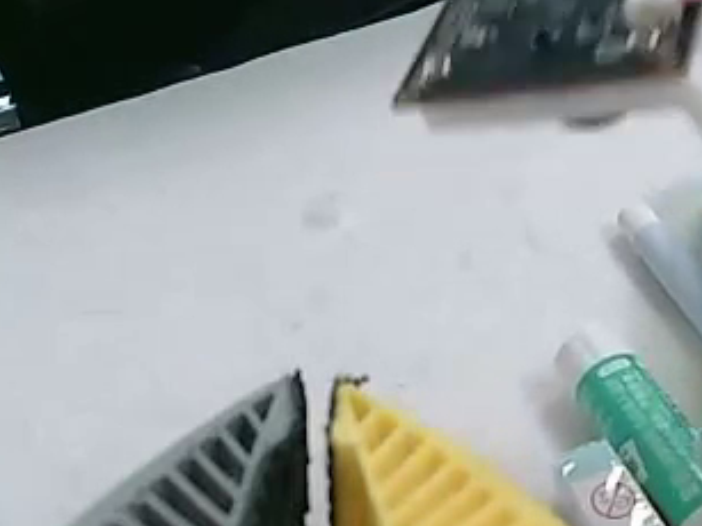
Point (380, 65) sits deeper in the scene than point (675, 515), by 20.4 cm.
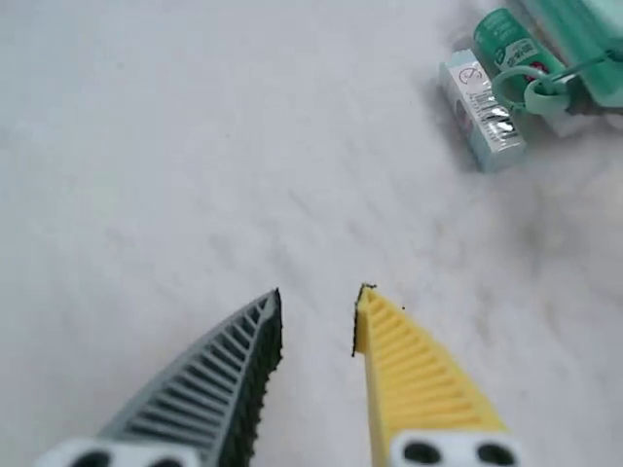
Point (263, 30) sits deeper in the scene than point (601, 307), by 9.8 cm.
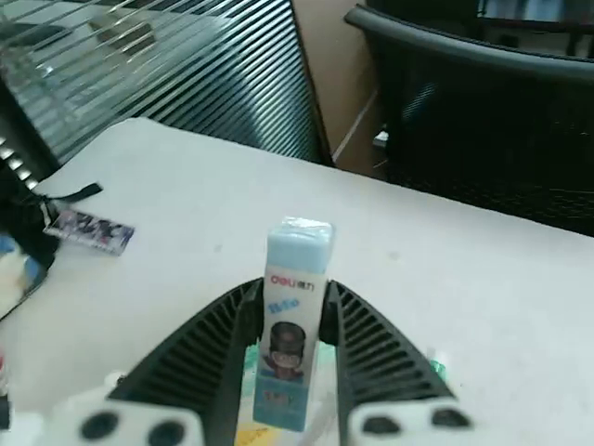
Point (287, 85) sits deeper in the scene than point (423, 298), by 77.8 cm.
